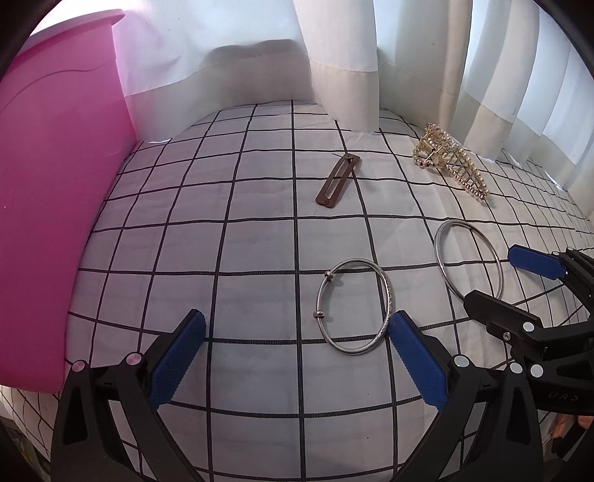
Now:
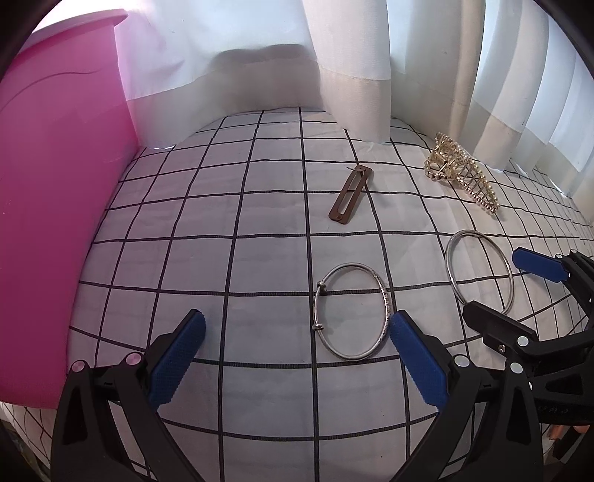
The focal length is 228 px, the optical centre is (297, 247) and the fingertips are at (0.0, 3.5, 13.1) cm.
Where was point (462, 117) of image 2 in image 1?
[451, 106]
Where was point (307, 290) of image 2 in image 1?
[293, 269]
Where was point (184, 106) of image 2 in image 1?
[181, 101]
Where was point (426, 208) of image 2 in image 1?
[413, 193]
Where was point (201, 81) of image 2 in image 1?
[196, 76]
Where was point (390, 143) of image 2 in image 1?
[379, 133]
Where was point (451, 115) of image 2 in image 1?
[441, 105]
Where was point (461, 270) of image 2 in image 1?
[448, 253]
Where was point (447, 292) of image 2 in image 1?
[433, 274]
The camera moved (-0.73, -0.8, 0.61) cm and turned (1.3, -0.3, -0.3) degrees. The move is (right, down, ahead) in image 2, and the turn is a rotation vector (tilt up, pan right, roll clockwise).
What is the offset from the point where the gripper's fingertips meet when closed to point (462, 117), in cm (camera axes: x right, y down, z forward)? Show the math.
Same point in image 1: (451, 106)
Lens distortion: too large to triangulate
Depth ~ 16.3 cm
Right of the camera ~ 17.3 cm
Down from the camera ~ -13.7 cm
Offset = (right, down, depth) - fingertips = (17.3, -13.7, 16.3) - (0.0, 3.5, 13.1) = (17.3, -17.2, 3.2) cm
Would closing now pinch that exact spot? no
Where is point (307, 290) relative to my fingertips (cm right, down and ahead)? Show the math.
Same point in image 1: (293, 269)
Lens distortion: small
With the camera's turn undone = (293, 269) rotated by (-1.3, 0.3, 0.3) degrees = (294, 274)
Disparity in y = 274 - 290 = -16 px
Pixels from centre = 274 - 247 = 27 px
Depth = (focal length * move down - pixels from centre * move ahead) / disparity = (228 * (-0.8) - 27 * 0.61) / (-16) = (-182.4 - 16.47) / (-16) = -198.87 / (-16) = 12.4 cm
Right of the camera = (x - centre x) * depth / focal length = (307 - 297) * 12.4 / 228 = 0.5 cm
Down from the camera = (y - centre y) * depth / focal length = (290 - 247) * 12.4 / 228 = 2.3 cm
Offset = (right, down, depth) - fingertips = (0.5, 2.3, 12.4) - (0.0, 3.5, 13.1) = (0.5, -1.2, -0.7) cm
Would closing now pinch that exact spot? maybe
